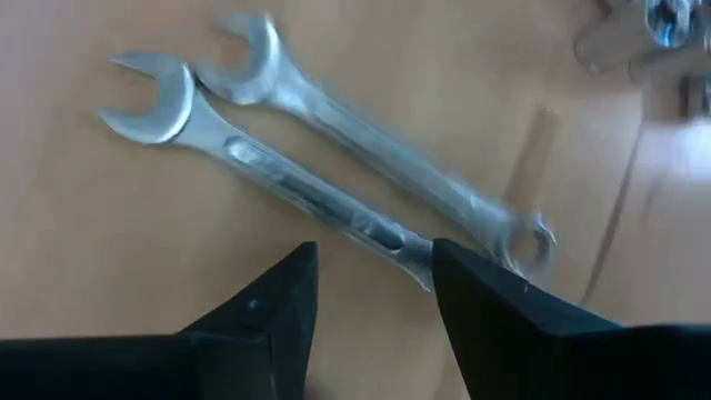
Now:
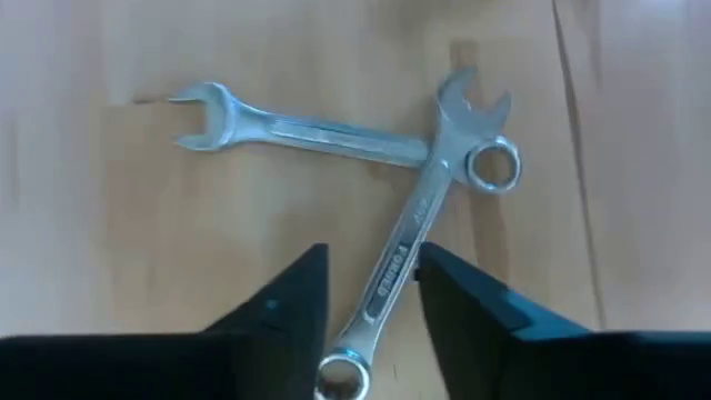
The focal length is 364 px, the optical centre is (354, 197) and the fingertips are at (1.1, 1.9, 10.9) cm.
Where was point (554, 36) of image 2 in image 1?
[627, 156]
